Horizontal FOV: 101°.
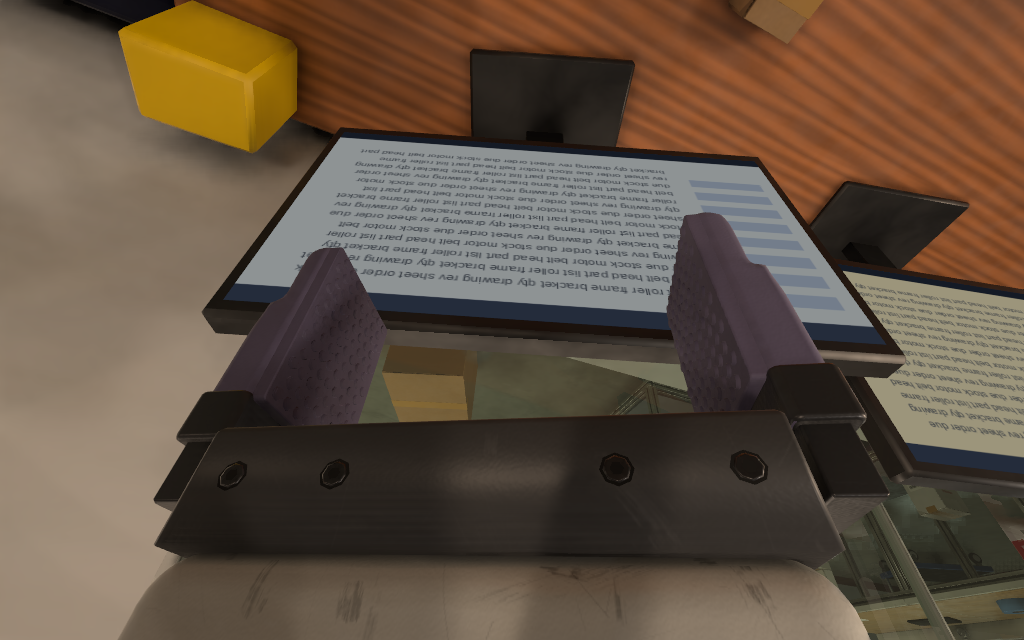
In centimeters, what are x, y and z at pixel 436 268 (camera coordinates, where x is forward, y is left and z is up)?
(30.7, 5.5, 3.7)

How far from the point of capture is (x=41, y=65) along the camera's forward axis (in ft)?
1.663

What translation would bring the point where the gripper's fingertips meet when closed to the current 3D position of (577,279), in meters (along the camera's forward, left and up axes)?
(0.176, -0.047, 0.017)

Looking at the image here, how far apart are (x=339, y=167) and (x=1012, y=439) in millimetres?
669

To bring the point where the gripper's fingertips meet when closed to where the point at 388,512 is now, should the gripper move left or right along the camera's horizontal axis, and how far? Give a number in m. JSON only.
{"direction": "left", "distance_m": 0.018}

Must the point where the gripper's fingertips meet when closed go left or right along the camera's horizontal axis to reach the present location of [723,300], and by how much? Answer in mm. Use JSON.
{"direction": "right", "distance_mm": 44}

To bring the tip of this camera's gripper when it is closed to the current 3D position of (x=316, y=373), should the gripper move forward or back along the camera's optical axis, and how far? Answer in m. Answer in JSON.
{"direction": "back", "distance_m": 0.024}

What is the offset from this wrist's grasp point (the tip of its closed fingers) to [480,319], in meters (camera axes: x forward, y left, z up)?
(0.145, 0.021, -0.012)

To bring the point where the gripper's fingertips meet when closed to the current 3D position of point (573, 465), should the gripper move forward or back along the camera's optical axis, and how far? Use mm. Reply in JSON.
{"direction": "back", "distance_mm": 69}

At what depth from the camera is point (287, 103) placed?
1.748 feet

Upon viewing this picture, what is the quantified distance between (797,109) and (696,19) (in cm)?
18.5

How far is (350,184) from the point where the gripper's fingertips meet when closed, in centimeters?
30.6

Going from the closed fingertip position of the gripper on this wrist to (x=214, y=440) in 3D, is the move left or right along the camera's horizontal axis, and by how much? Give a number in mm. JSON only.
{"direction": "left", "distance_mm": 52}

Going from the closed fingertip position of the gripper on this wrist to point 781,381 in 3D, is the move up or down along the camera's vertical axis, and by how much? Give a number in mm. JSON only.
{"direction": "down", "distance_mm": 22}

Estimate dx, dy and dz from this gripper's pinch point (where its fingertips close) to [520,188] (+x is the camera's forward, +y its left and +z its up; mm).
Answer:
(257, -7, 109)

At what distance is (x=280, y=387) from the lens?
3.68 inches

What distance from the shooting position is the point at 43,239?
1.229ft

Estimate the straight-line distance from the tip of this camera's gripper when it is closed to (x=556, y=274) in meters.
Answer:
0.183

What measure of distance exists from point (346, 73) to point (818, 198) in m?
0.692

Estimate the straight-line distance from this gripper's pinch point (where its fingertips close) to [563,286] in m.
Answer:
0.174
